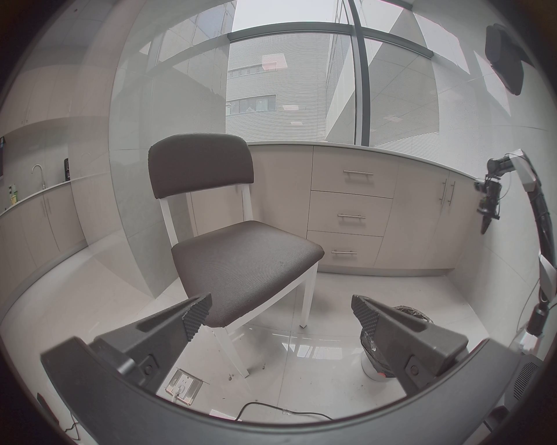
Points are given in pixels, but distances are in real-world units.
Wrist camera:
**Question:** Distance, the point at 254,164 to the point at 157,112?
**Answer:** About 62.5 cm.

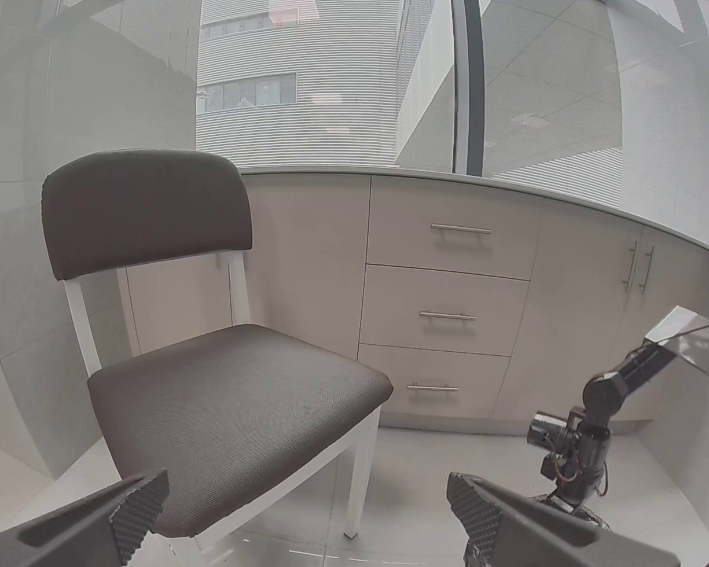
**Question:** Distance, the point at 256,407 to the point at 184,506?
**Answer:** About 15.7 cm.

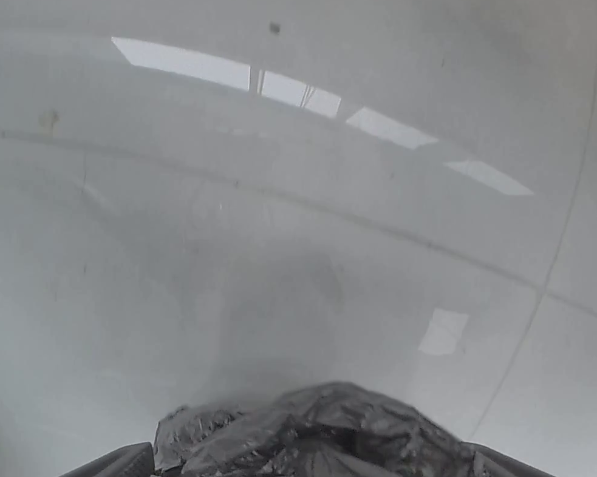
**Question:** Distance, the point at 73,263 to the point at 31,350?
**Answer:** About 6.2 cm.

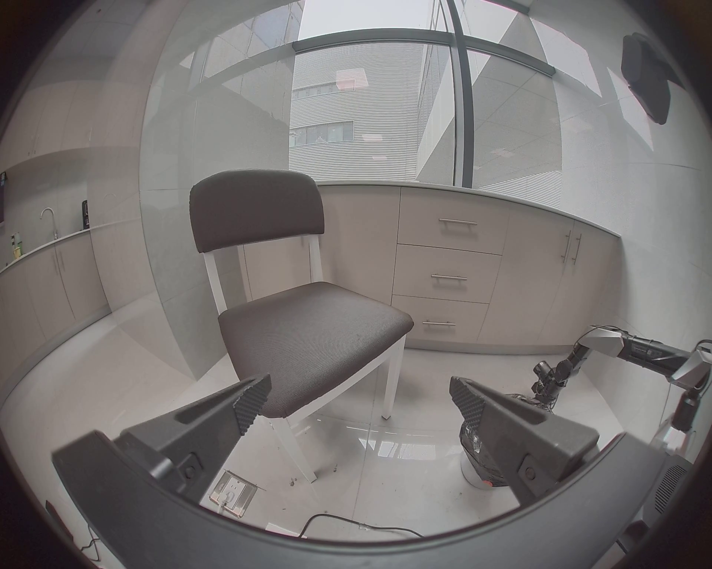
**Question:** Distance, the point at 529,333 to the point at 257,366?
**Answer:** About 117.3 cm.

